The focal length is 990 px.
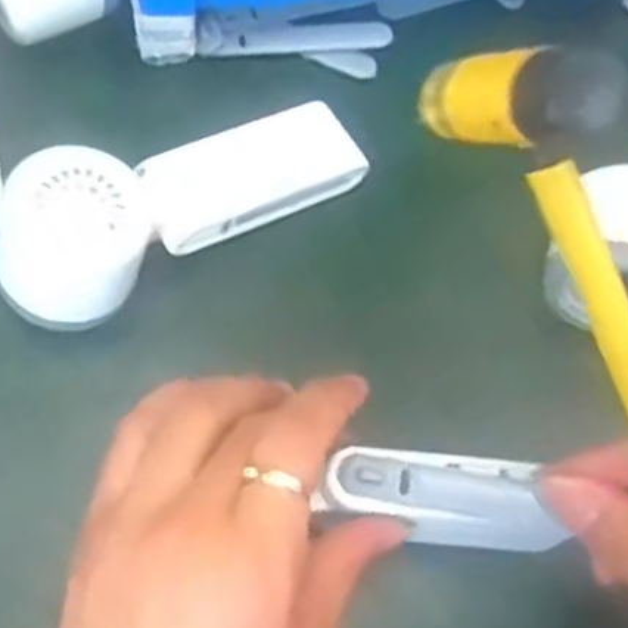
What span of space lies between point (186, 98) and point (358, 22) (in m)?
0.097

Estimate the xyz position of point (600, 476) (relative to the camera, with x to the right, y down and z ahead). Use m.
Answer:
(0.094, 0.054, 0.341)

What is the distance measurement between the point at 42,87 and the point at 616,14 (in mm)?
293

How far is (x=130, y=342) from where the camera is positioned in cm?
41.0

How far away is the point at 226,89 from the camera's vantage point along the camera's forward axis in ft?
1.596

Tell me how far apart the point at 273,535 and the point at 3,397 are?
0.535ft

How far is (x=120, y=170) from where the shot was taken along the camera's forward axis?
0.387 m

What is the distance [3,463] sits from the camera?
1.287 feet

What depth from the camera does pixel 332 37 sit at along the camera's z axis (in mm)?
489

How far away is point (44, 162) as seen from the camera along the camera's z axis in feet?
1.235

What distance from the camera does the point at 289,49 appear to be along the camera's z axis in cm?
48.4

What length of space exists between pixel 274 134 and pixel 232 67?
0.213 feet

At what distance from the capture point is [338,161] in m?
0.448

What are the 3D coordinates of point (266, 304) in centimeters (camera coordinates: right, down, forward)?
(-2.1, -0.4, 42.9)

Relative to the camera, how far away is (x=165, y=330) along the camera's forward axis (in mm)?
414

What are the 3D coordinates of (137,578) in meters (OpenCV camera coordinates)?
(-0.052, 0.078, 0.290)
